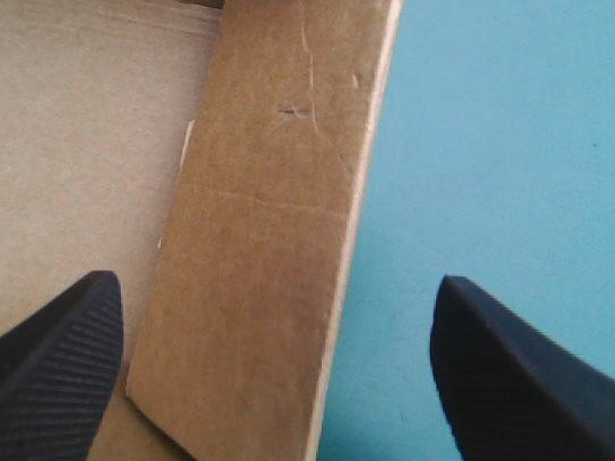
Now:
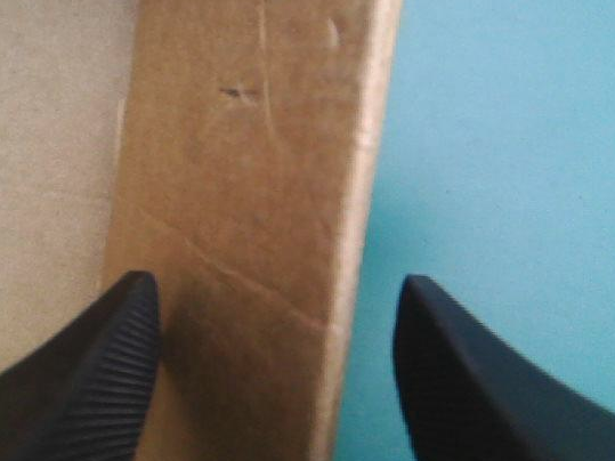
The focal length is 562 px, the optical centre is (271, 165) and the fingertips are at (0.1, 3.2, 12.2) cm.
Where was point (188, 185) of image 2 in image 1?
[252, 165]
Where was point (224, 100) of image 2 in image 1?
[282, 116]
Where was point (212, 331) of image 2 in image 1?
[271, 240]
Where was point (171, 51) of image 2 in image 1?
[240, 91]
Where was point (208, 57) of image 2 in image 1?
[271, 94]
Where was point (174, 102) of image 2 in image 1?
[240, 120]
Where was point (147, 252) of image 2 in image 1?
[212, 212]
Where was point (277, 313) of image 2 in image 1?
[318, 216]
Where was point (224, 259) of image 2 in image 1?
[280, 200]
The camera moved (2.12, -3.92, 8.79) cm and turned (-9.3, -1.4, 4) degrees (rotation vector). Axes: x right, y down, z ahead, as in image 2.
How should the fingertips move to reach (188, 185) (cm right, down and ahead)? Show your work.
Same point in image 1: (252, 165)
Lens distortion: small
Corrected for the turn = (252, 165) rotated by (9.3, 1.4, -4) degrees = (262, 74)
Disparity in y = 74 − 185 = -111 px
Pixels from centre = 74 − 165 = -91 px
Depth = (focal length × move down − pixels from centre × move ahead) / disparity = (562 × (-3.92) − (-91) × 8.79) / (-111) = (-2203.04 − (-799.89)) / (-111) = -1403.15 / (-111) = 12.6 cm
Right of the camera = (x − centre x) × depth / focal length = (188 − 271) × 12.6 / 562 = -1.9 cm
Down from the camera = (y − centre y) × depth / focal length = (185 − 165) × 12.6 / 562 = 0.4 cm
From the fingertips = (right, down, depth) − fingertips = (-1.9, 0.4, 12.6) − (0.1, 3.2, 12.2) = (-2.0, -2.8, 0.4) cm
Would closing now pinch that exact spot? no
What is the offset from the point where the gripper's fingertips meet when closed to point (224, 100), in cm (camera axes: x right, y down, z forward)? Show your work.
Same point in image 1: (282, 116)
Lens distortion: small
Corrected for the turn = (282, 116) rotated by (9.3, 1.4, -4) degrees = (289, 21)
Disparity in y = 21 − 100 = -79 px
Pixels from centre = 21 − 165 = -144 px
Depth = (focal length × move down − pixels from centre × move ahead) / disparity = (562 × (-3.92) − (-144) × 8.79) / (-79) = (-2203.04 − (-1265.76)) / (-79) = -937.28 / (-79) = 11.9 cm
Right of the camera = (x − centre x) × depth / focal length = (224 − 271) × 11.9 / 562 = -1.0 cm
Down from the camera = (y − centre y) × depth / focal length = (100 − 165) × 11.9 / 562 = -1.4 cm
From the fingertips = (right, down, depth) − fingertips = (-1.0, -1.4, 11.9) − (0.1, 3.2, 12.2) = (-1.1, -4.6, -0.3) cm
Would closing now pinch that exact spot? no
